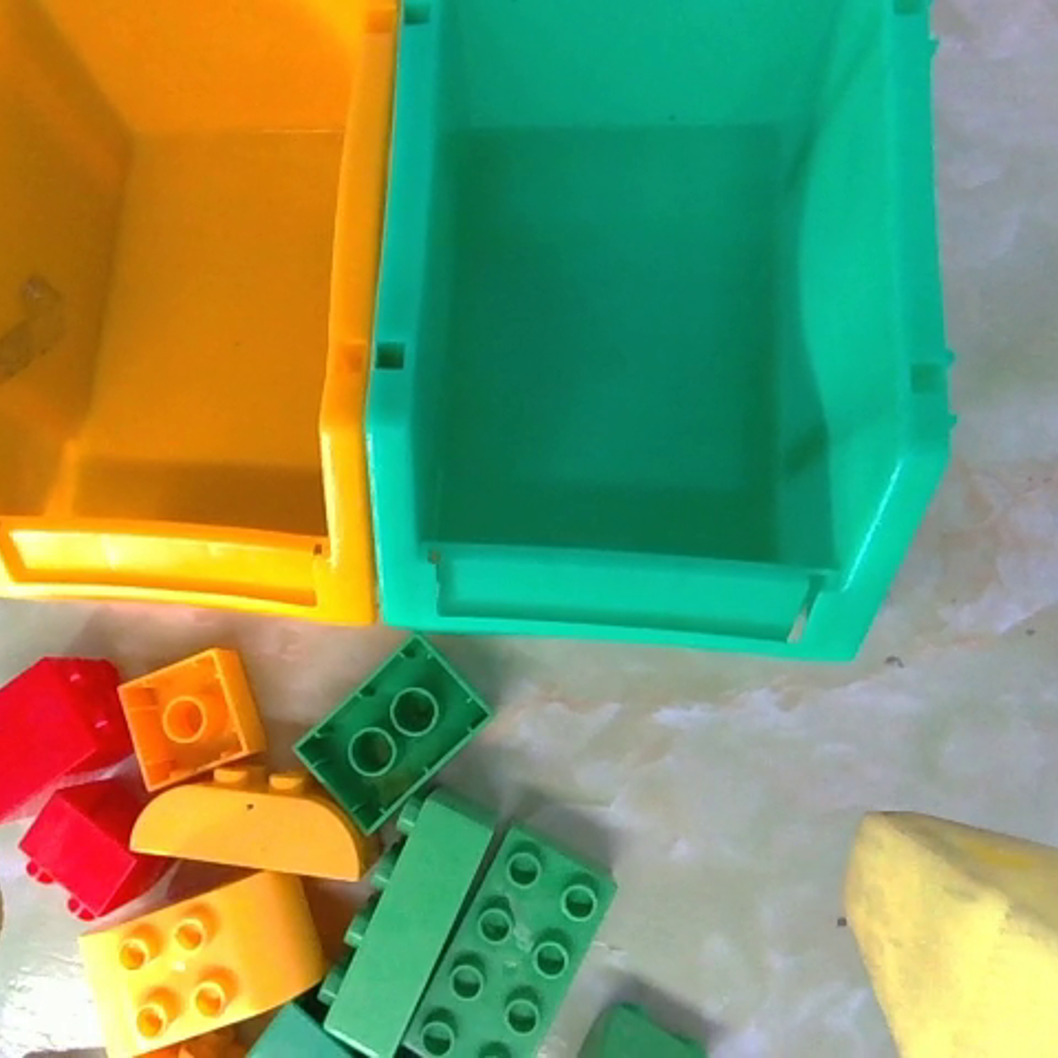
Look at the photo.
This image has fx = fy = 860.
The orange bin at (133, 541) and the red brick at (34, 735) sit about 6 centimetres from each other.
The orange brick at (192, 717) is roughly 4 centimetres across.
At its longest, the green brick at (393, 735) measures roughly 5 centimetres.
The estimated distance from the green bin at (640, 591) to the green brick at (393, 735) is 8 centimetres.
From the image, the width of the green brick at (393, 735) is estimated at 3 centimetres.
